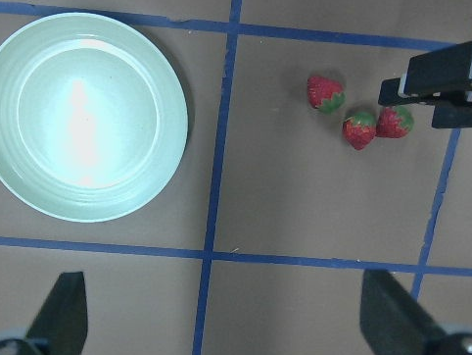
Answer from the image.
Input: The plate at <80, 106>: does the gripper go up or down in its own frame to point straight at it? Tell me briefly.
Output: Move up.
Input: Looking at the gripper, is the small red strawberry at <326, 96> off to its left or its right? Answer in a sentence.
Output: To line up with the small red strawberry at <326, 96>, the gripper must shift right.
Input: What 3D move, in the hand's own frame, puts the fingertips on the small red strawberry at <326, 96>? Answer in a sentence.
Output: Move the gripper 11.0 cm right, 4.9 cm up and 29.0 cm forward.
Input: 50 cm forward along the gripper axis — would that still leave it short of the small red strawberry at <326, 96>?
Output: no
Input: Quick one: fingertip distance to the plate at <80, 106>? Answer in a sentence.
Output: Right now, the plate is 32.3 cm from the gripper tips.
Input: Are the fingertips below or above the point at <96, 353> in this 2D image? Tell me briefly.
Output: The fingertips appear above the point at <96, 353> in the 2D image.
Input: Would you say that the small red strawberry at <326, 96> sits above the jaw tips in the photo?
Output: Yes.
